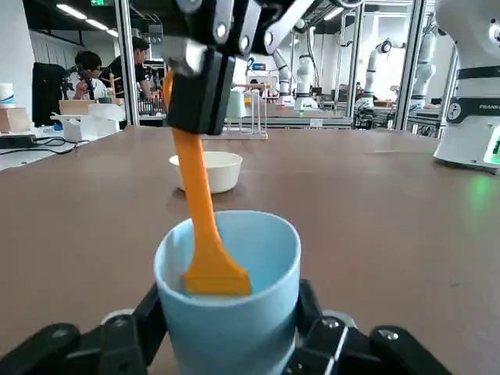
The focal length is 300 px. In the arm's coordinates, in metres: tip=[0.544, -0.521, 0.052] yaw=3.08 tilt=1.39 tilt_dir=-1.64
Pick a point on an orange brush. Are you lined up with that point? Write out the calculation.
Orange brush: pixel (214, 273)
Spot straight below the gripper: (235, 290)
Offset right in the picture ≈ -0.008 m
Offset up in the picture ≈ -0.013 m (measured parallel to the ground, though from here the point appears above the landing spot)
Picture right, in the arm's axes = (cos(yaw), sin(yaw)) = (cos(3.08), sin(3.08)) = (-0.998, 0.062)
Picture up, in the arm's axes = (-sin(yaw), cos(yaw)) = (-0.062, -0.998)
Move = offset right × picture right + offset up × picture up = -0.008 × (-0.998, 0.062) + (-0.013) × (-0.062, -0.998) = (0.009, 0.012) m
Goal = tip + move = (0.544, -0.521) + (0.009, 0.012) = (0.553, -0.509) m
Distance to move = √(0.009² + 0.012²) = 0.015 m
Lined up (within 0.02 m)? 0.015 < 0.02, so yes
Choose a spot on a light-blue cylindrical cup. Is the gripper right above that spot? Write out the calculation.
Light-blue cylindrical cup: pixel (221, 336)
Spot straight below the gripper: (235, 290)
Offset right in the picture ≈ -0.001 m
Offset up in the picture ≈ -0.046 m
Picture right, in the arm's axes = (cos(yaw), sin(yaw)) = (cos(3.08), sin(3.08)) = (-0.998, 0.062)
Picture up, in the arm's axes = (-sin(yaw), cos(yaw)) = (-0.062, -0.998)
Move = offset right × picture right + offset up × picture up = -0.001 × (-0.998, 0.062) + (-0.046) × (-0.062, -0.998) = (0.004, 0.046) m
Goal = tip + move = (0.544, -0.521) + (0.004, 0.046) = (0.548, -0.475) m
Distance to move = √(0.004² + 0.046²) = 0.046 m
Lined up (within 0.02 m)? 0.046 ≥ 0.02, so no
